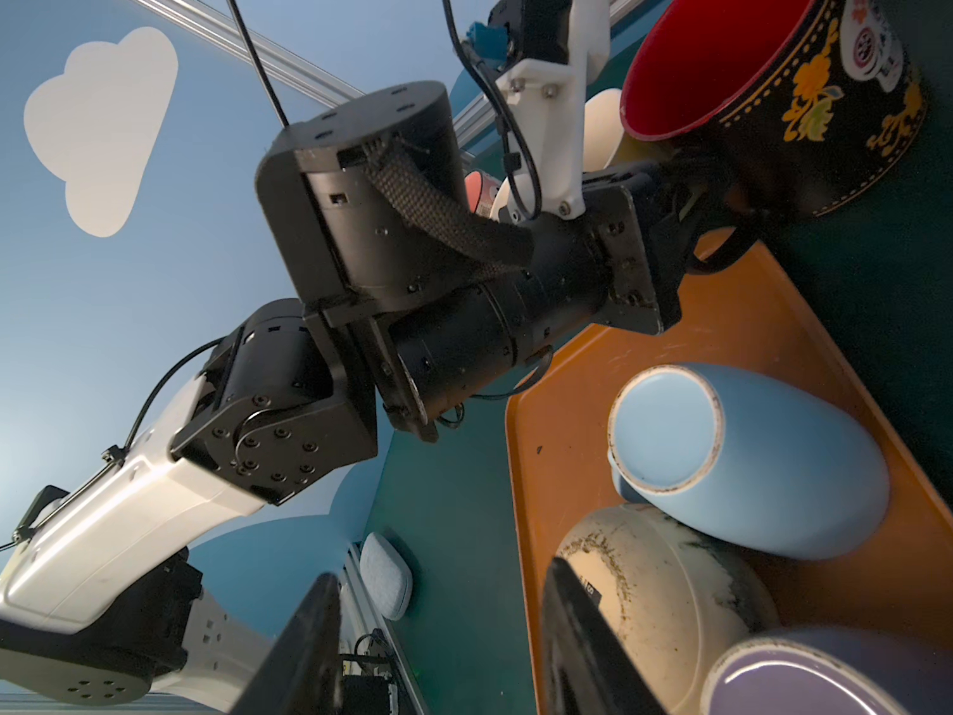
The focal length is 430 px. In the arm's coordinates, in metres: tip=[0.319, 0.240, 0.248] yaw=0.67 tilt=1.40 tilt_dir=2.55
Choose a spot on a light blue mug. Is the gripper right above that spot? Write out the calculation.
Light blue mug: pixel (755, 463)
Spot straight below the gripper: (789, 651)
Error right in the picture ≈ 0.022 m (as if seen from straight overhead; perspective puts the point's pixel left of the landing spot)
Error up in the picture ≈ 0.057 m
Picture right, in the arm's axes = (cos(yaw), sin(yaw)) = (cos(0.67), sin(0.67)) = (0.784, 0.621)
Picture up, in the arm's axes = (-sin(yaw), cos(yaw)) = (-0.621, 0.784)
Move = error right × picture right + error up × picture up = 0.022 × (0.784, 0.621) + 0.057 × (-0.621, 0.784) = (-0.018, 0.058) m
New position = tip + move = (0.319, 0.240) + (-0.018, 0.058) = (0.301, 0.298) m
Length of the move = √((-0.018)² + 0.058²) = 0.061 m
Lined up (within 0.02 m)? 0.061 ≥ 0.02, so no
